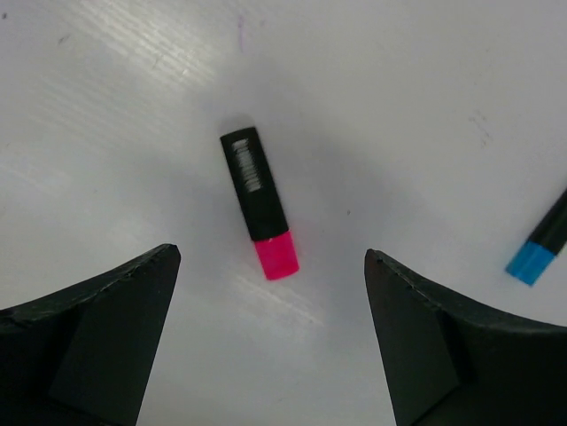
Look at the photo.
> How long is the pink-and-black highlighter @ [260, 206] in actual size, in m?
0.10 m
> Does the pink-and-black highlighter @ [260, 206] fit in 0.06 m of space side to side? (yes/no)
yes
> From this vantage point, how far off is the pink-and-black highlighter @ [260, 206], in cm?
23 cm
